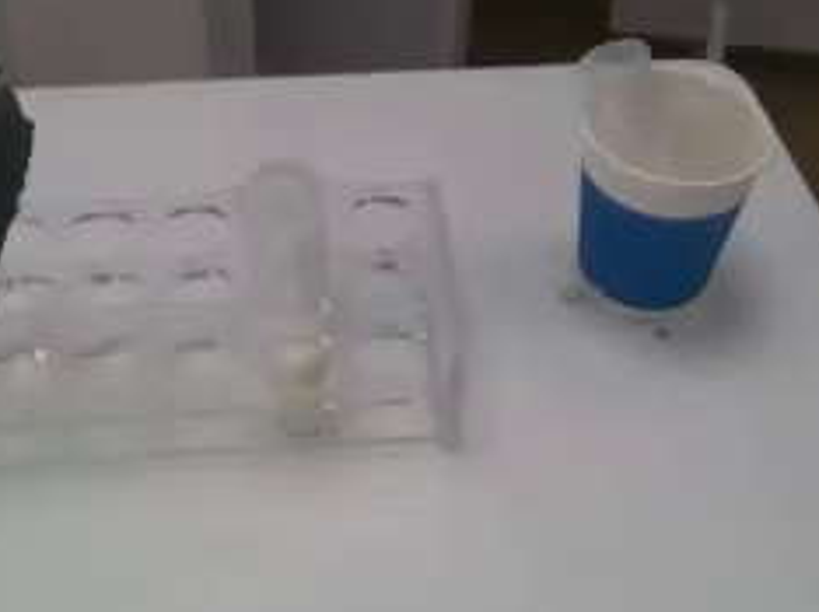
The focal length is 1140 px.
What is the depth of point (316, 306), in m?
0.41
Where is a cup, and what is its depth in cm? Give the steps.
Position in the image: (677, 134)
Opposite edges: (668, 308), (684, 60)
Apparent size = √((684 − 668)² + (308 − 60)²) = 249 px
Real size ≈ 10.7 cm
Distance from the camera = focal length × real size ÷ apparent size = 1140 × 10.7 ÷ 249 = 49.0 cm
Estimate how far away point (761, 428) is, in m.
0.46
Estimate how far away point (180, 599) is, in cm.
40.5
